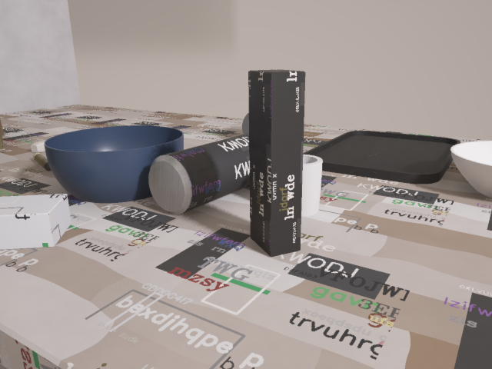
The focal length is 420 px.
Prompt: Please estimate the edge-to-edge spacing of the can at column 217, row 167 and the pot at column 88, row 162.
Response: 0.8 cm

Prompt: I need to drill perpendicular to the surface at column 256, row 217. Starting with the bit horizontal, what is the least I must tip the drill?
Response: 0°

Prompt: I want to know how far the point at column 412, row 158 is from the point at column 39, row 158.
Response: 47.3 cm

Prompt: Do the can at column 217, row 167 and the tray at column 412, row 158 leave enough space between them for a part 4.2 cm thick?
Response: Yes

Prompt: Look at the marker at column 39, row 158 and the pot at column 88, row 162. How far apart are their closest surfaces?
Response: 4.4 cm

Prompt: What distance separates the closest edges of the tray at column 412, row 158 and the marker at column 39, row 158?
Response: 29.3 cm

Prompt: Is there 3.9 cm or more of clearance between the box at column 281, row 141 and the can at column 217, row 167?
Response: Yes

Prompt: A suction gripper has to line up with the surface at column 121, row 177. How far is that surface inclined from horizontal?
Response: 76°

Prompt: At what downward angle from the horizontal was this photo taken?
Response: 18°

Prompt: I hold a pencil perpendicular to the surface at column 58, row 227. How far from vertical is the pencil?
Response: 90°

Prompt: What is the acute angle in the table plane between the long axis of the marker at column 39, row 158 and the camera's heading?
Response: 37°

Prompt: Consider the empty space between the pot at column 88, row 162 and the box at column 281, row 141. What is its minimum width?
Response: 12.1 cm

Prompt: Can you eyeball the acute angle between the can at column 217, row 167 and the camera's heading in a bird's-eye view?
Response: 38°

